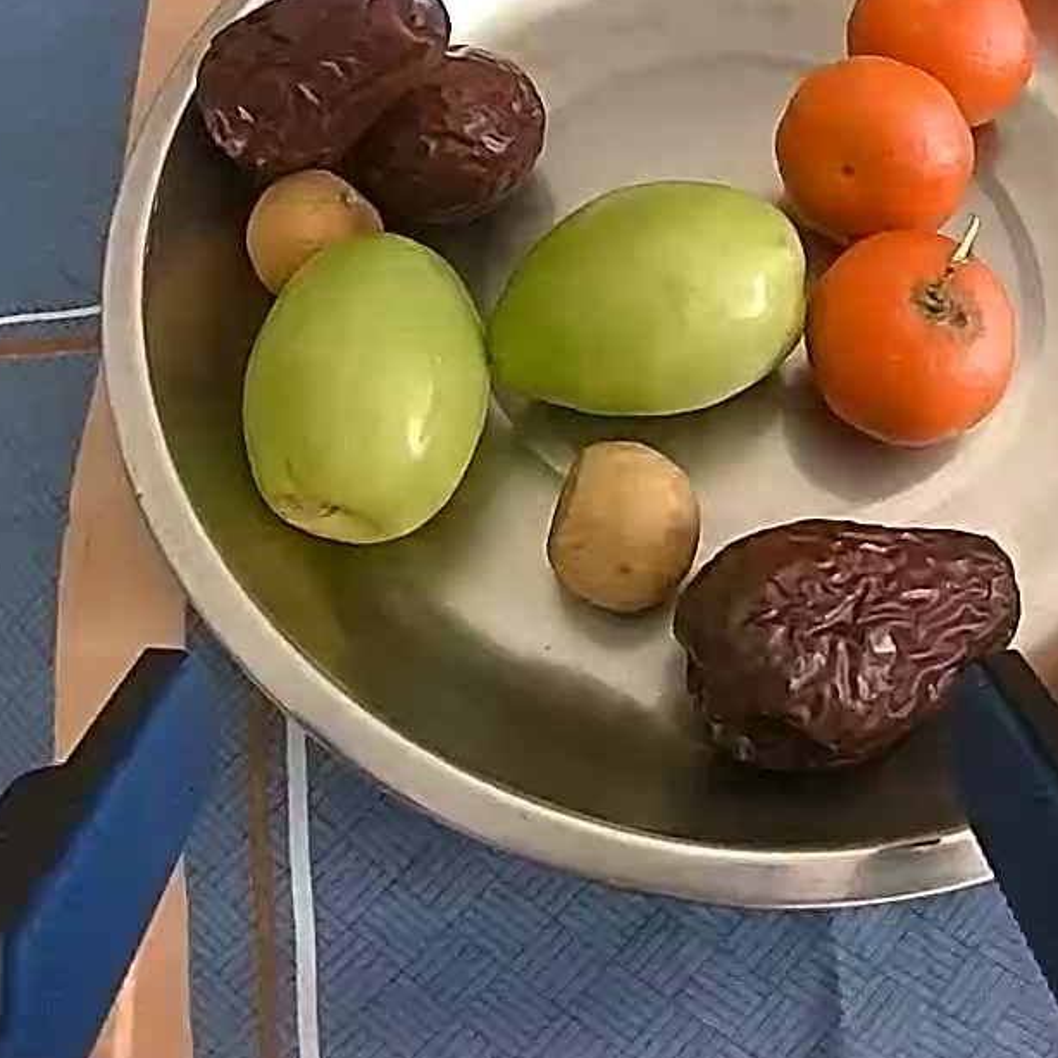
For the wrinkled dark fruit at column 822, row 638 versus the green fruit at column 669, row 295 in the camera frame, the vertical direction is down.
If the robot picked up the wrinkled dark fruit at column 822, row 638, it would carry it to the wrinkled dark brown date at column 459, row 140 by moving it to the left in the frame.
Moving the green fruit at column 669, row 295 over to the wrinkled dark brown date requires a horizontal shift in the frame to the left.
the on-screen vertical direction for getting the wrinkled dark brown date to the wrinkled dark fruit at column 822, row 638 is down
